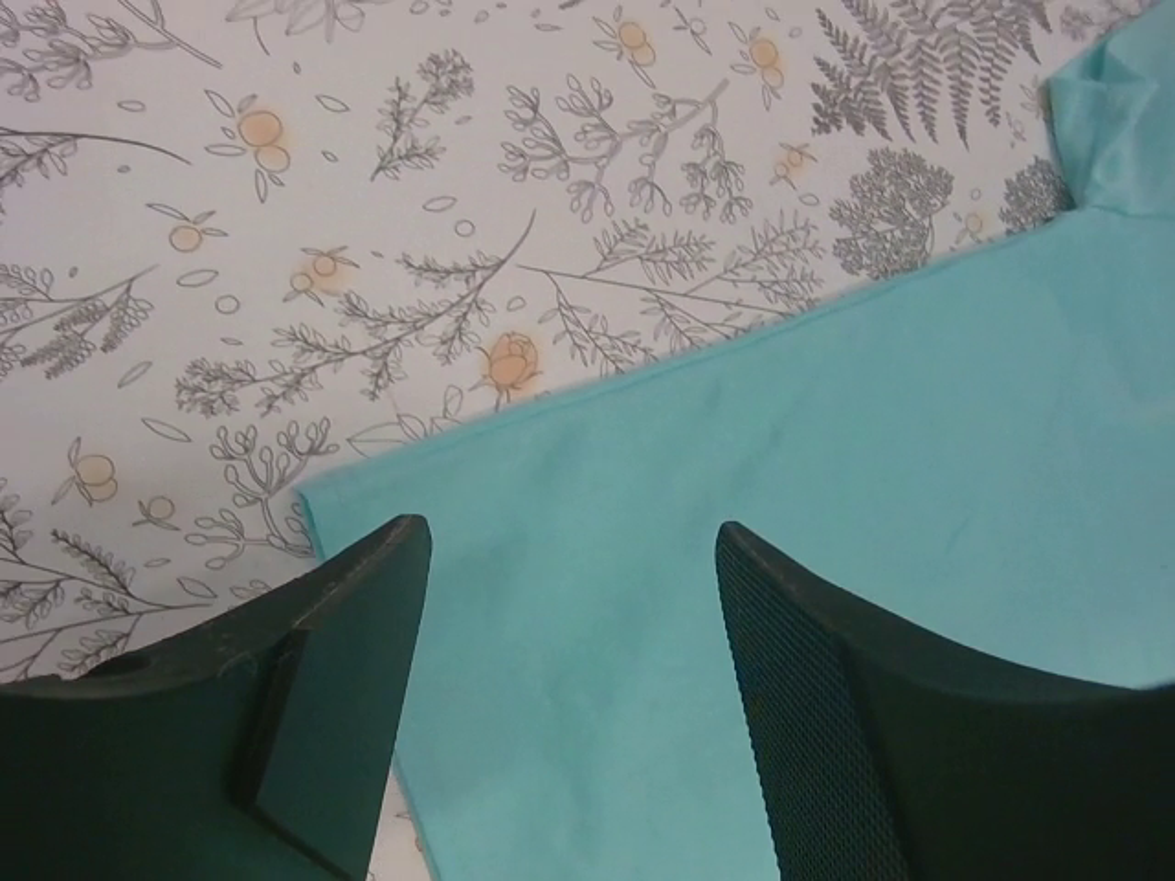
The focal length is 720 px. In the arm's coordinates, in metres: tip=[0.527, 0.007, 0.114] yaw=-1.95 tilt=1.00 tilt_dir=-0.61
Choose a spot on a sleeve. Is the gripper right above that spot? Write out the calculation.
Sleeve: pixel (1111, 96)
Spot straight below the gripper: (472, 523)
Gap right in the image ~ 0.307 m
Gap up in the image ~ 0.206 m
Image right, in the arm's axes = (cos(yaw), sin(yaw)) = (cos(-1.95), sin(-1.95)) = (-0.370, -0.929)
Image up, in the arm's axes = (-sin(yaw), cos(yaw)) = (0.929, -0.370)
Move = gap right * image right + gap up * image up = 0.307 * (-0.370, -0.929) + 0.206 * (0.929, -0.370) = (0.078, -0.361) m
Goal = tip + move = (0.527, 0.007) + (0.078, -0.361) = (0.605, -0.354) m
Distance to move = sqrt(0.078**2 + (-0.361)**2) = 0.369 m
Lined up (within 0.02 m)? 0.369 >= 0.02, so no
